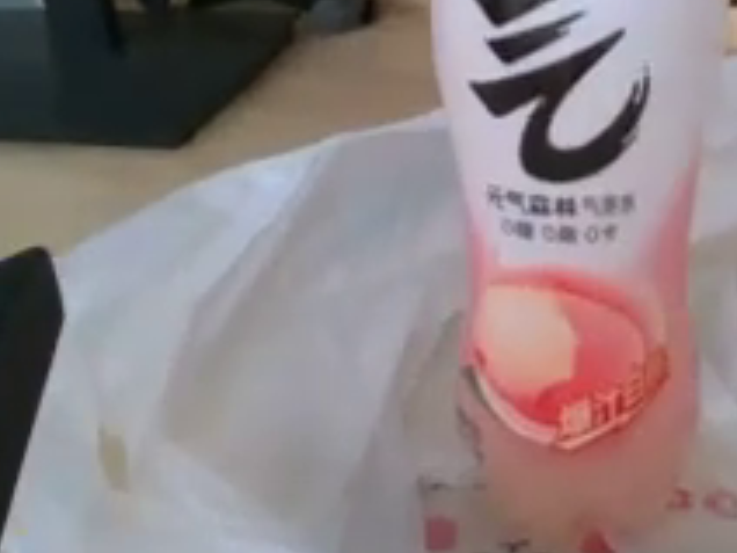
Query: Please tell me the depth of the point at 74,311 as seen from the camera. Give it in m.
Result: 0.280 m
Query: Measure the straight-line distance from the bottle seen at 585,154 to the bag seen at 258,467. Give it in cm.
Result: 13.0 cm
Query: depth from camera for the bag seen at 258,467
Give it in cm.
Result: 30.6 cm
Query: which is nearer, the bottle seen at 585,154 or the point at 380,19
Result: the bottle seen at 585,154
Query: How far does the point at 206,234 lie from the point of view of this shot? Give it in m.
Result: 0.302 m
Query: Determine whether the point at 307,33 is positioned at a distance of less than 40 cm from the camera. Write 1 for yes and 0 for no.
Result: 0
